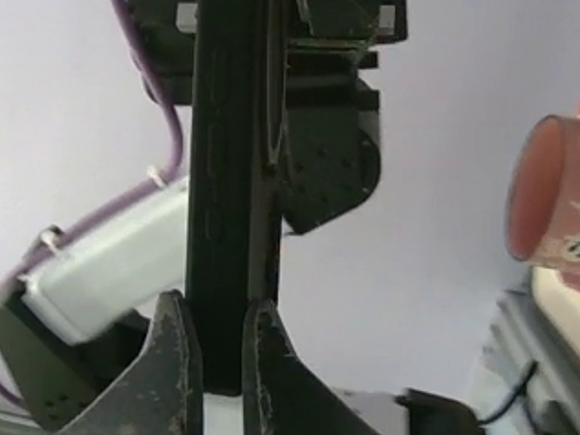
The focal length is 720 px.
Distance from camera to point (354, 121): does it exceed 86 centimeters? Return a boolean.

False

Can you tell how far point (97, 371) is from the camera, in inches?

About 18.9 inches.

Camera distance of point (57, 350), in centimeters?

About 45.4 centimeters.

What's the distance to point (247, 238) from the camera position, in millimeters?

About 141 millimeters.

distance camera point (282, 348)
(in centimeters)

About 11.1 centimeters.

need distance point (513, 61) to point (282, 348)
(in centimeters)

About 69.7 centimeters.

